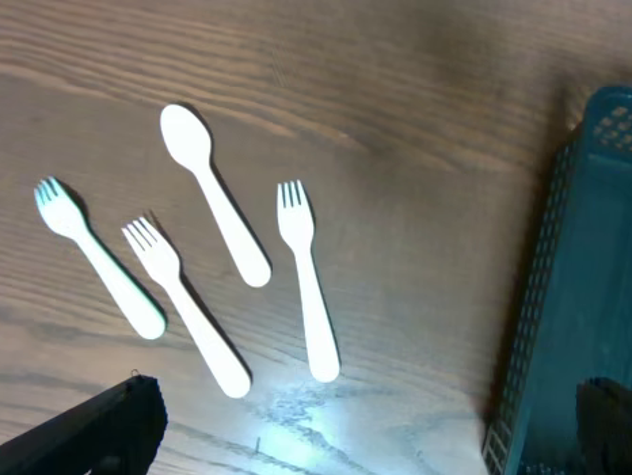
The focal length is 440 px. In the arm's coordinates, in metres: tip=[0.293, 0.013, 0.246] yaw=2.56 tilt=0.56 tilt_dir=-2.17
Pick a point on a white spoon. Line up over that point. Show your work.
White spoon: pixel (183, 129)
Spot straight below the gripper: (357, 319)
Gap right in the image ≈ -0.142 m
Gap up in the image ≈ 0.152 m
Image right, in the arm's axes = (cos(yaw), sin(yaw)) = (cos(2.56), sin(2.56)) = (-0.836, 0.549)
Image up, in the arm's axes = (-sin(yaw), cos(yaw)) = (-0.549, -0.836)
Move = gap right × image right + gap up × image up = -0.142 × (-0.836, 0.549) + 0.152 × (-0.549, -0.836) = (0.035, -0.205) m
Target = tip + move = (0.293, 0.013) + (0.035, -0.205) = (0.328, -0.192) m
Length of the move = √(0.035² + (-0.205)²) = 0.208 m
Already lined up (within 0.02 m)? 0.208 ≥ 0.02, so no
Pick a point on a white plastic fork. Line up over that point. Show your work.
White plastic fork: pixel (152, 249)
Spot straight below the gripper: (357, 319)
Gap right in the image ≈ -0.165 m
Gap up in the image ≈ 0.056 m
Image right, in the arm's axes = (cos(yaw), sin(yaw)) = (cos(2.56), sin(2.56)) = (-0.836, 0.549)
Image up, in the arm's axes = (-sin(yaw), cos(yaw)) = (-0.549, -0.836)
Move = gap right × image right + gap up × image up = -0.165 × (-0.836, 0.549) + 0.056 × (-0.549, -0.836) = (0.107, -0.137) m
Target = tip + move = (0.293, 0.013) + (0.107, -0.137) = (0.400, -0.124) m
Length of the move = √(0.107² + (-0.137)²) = 0.174 m
Already lined up (within 0.02 m)? 0.174 ≥ 0.02, so no
